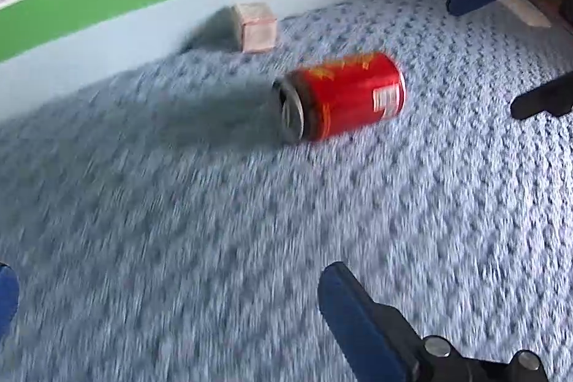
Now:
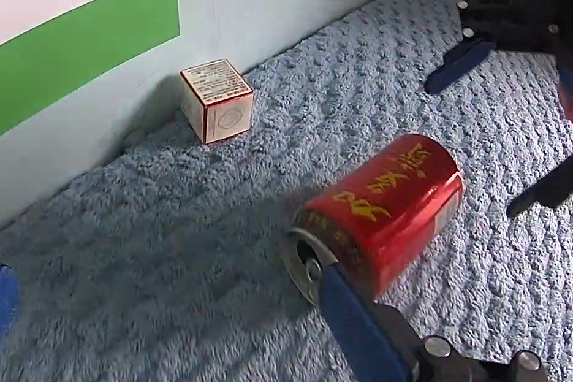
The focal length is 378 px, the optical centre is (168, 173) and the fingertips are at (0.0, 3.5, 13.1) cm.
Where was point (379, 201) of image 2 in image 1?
[331, 73]
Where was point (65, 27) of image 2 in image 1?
out of view
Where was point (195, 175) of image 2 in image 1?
[231, 71]
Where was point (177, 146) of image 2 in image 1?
[223, 51]
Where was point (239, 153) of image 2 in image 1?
[263, 59]
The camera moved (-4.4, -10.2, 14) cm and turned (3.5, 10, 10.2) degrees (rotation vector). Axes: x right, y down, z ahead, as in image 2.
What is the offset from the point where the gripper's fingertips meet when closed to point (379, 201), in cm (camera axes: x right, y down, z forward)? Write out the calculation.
Same point in image 1: (331, 73)
Lens distortion: large, but it has little effect on this depth
With the camera's turn undone = (331, 73) rotated by (-3.5, -10, -10.2) degrees = (239, 82)
Disparity in x = 239 - 379 = -140 px
Pixels from centre = 239 - 168 = 71 px
Depth = (focal length * move right - pixels from centre * move ahead) / disparity = (378 * (-4.4) - 71 * 14) / (-140) = (-1663.2 - 994) / (-140) = -2657.2 / (-140) = 19.0 cm
Right of the camera: about 12.0 cm
Down from the camera: about 1.6 cm
Offset = (right, down, depth) - fingertips = (12.0, 1.6, 19.0) - (0.0, 3.5, 13.1) = (12.0, -1.9, 5.9) cm
Would closing now pinch that exact spot? no
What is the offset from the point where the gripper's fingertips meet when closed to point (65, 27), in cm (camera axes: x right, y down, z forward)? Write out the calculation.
Same point in image 1: out of view, so can't triangulate
Depth: about 20.6 cm
Right of the camera: about -6.1 cm
Down from the camera: about -8.6 cm
Offset = (right, down, depth) - fingertips = (-6.1, -8.6, 20.6) - (0.0, 3.5, 13.1) = (-6.1, -12.1, 7.5) cm
Would closing now pinch that exact spot? no
